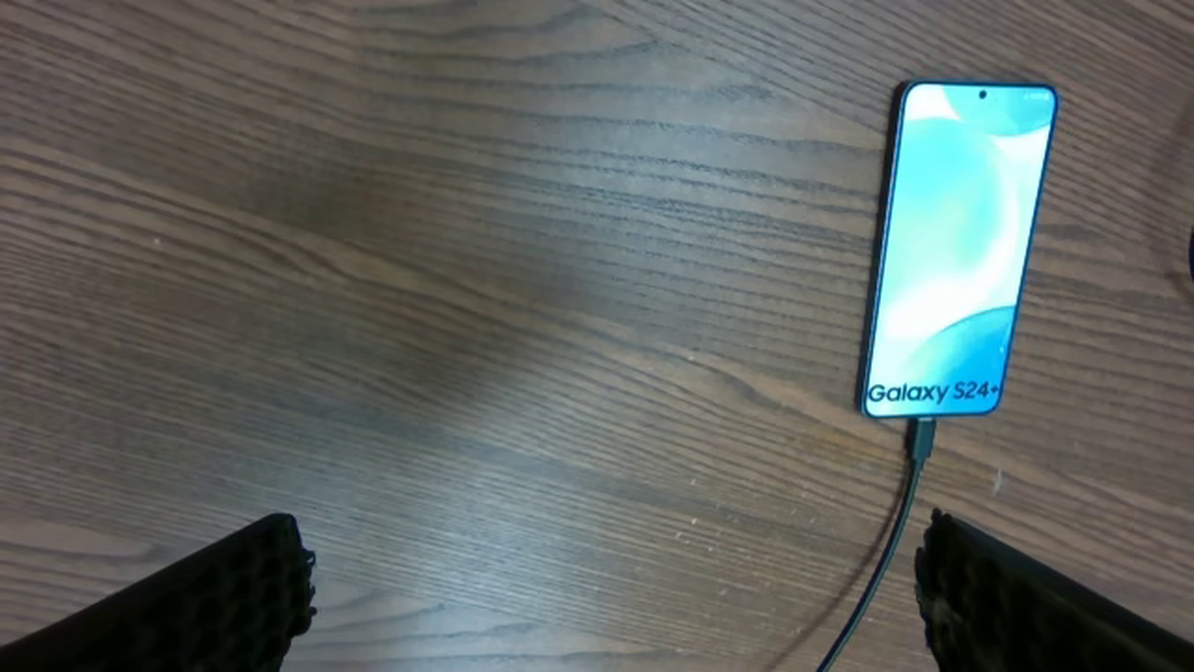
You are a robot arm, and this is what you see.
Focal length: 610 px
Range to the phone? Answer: The phone sits about 27.0 cm away.
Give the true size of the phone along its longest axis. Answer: Somewhere around 15.6 cm.
